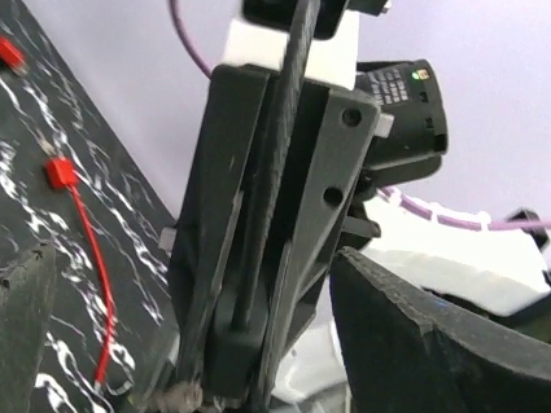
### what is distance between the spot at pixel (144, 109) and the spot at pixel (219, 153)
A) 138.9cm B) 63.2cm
B) 63.2cm

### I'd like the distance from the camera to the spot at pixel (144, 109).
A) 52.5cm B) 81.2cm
B) 81.2cm

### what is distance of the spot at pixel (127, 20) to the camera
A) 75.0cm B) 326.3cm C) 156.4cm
A) 75.0cm

